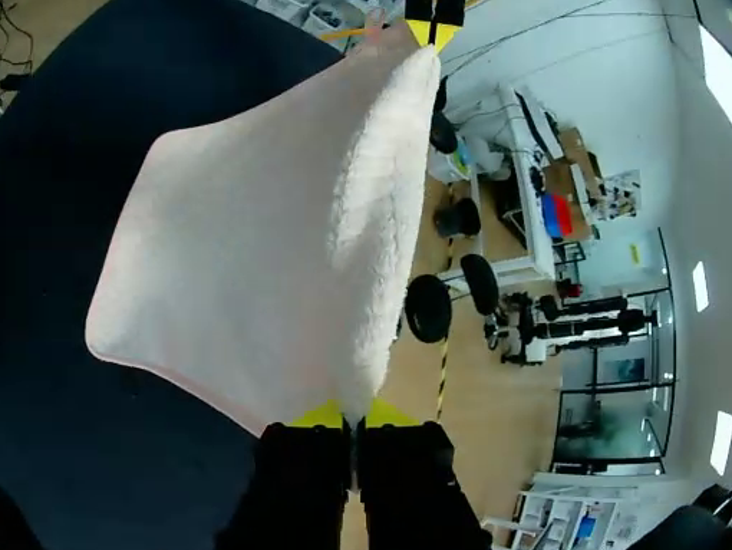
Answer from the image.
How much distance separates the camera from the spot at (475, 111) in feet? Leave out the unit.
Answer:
7.3
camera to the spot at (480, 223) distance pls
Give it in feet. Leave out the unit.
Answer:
6.2
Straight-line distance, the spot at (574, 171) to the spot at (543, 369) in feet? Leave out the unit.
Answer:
7.8
